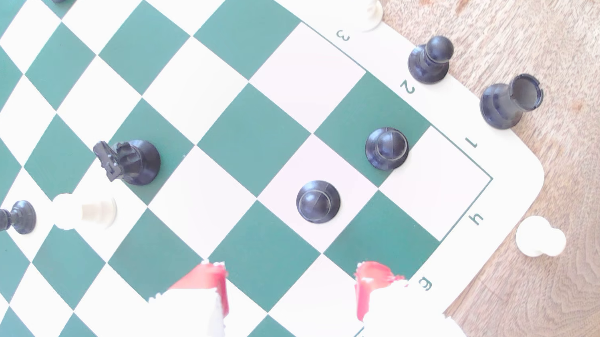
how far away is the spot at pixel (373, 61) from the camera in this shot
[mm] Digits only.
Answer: 212
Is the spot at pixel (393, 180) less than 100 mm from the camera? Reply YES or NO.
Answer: NO.
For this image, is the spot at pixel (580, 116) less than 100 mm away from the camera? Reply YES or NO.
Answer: NO.
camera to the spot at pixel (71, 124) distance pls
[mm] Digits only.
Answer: 224
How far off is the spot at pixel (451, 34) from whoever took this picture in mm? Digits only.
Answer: 211
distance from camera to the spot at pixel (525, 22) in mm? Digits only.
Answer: 208
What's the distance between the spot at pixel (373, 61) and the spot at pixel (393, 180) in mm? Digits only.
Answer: 53
